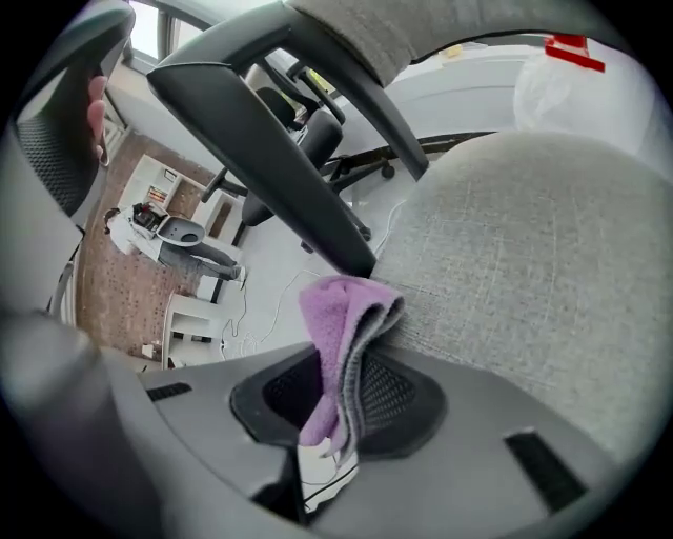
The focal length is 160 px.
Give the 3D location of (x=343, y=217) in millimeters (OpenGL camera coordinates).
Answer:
(2, 34, -111)

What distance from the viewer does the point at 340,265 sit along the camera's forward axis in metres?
0.130

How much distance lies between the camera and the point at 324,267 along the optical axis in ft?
2.958

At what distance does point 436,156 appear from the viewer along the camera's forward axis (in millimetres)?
645

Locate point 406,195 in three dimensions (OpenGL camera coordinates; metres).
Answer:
(0.320, 0.338, -0.699)

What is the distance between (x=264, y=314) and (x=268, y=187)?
48.90 inches

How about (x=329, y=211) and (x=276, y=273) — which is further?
(x=276, y=273)

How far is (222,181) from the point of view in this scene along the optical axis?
0.579m

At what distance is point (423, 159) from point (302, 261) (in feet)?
3.134

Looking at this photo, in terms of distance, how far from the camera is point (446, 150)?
602 mm

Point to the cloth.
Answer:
[341, 336]

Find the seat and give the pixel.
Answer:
(537, 274)

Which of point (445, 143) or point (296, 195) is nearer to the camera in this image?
point (296, 195)

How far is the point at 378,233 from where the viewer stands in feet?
2.410

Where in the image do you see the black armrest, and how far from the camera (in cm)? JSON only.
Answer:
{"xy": [279, 159], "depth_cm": 7.2}

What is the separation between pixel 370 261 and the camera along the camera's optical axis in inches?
5.66

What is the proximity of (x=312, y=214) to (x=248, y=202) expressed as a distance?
2.193 ft

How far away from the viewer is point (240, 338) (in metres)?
1.239

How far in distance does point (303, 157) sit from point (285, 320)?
3.323 feet

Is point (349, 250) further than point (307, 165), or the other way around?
point (349, 250)
